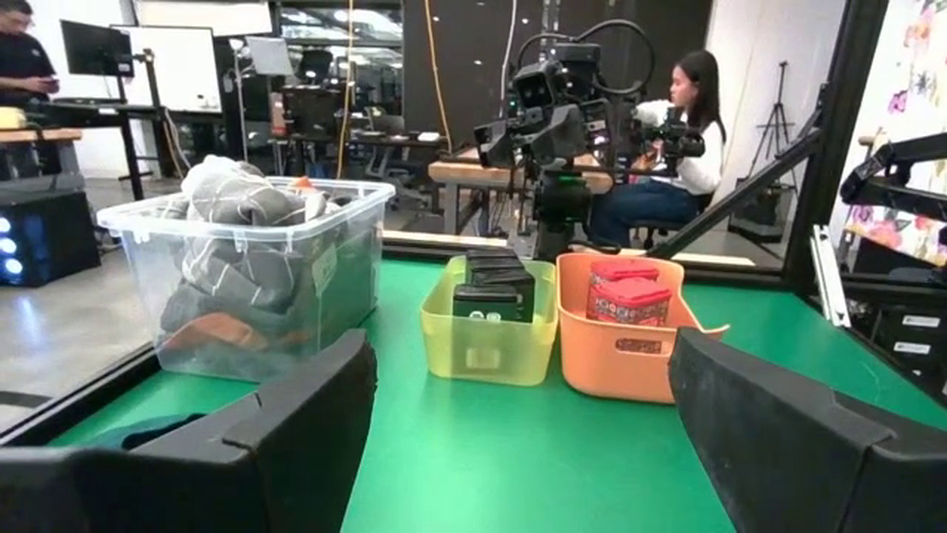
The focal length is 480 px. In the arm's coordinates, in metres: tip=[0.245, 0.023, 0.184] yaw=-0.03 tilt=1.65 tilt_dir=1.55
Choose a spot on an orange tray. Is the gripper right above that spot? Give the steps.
Orange tray: at (610, 369)
Going straight down, the gripper lands: below the image
Error right in the image ≈ 0.109 m
Error up in the image ≈ 0.278 m
Image right, in the arm's axes = (cos(yaw), sin(yaw)) = (cos(-0.03), sin(-0.03)) = (1.000, -0.030)
Image up, in the arm's axes = (-sin(yaw), cos(yaw)) = (0.030, 1.000)
Move = error right × image right + error up × image up = 0.109 × (1.000, -0.030) + 0.278 × (0.030, 1.000) = (0.117, 0.275) m
Target = tip + move = (0.245, 0.023) + (0.117, 0.275) = (0.362, 0.298) m
Length of the move = √(0.117² + 0.275²) = 0.299 m
Lined up (within 0.02 m)? 0.299 ≥ 0.02, so no
